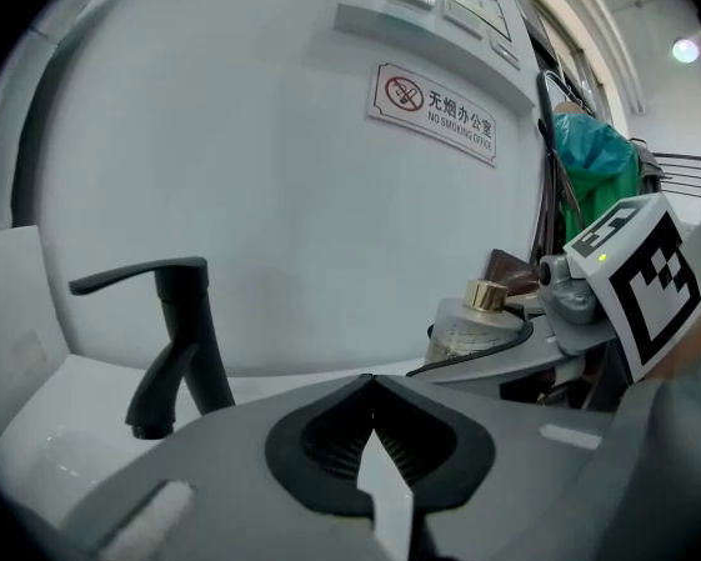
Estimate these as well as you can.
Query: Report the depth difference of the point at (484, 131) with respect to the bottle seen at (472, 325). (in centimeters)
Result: ~14.1 cm
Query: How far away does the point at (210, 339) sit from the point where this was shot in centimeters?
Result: ~13.6 cm
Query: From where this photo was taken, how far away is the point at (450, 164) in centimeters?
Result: ~24.5 cm
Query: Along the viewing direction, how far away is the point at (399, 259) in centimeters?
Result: ~26.2 cm
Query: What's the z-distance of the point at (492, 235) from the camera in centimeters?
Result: ~29.0 cm
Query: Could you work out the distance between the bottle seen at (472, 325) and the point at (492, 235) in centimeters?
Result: ~29.0 cm
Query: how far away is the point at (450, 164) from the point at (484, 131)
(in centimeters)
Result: ~12.2 cm
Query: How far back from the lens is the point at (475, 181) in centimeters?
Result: ~26.0 cm
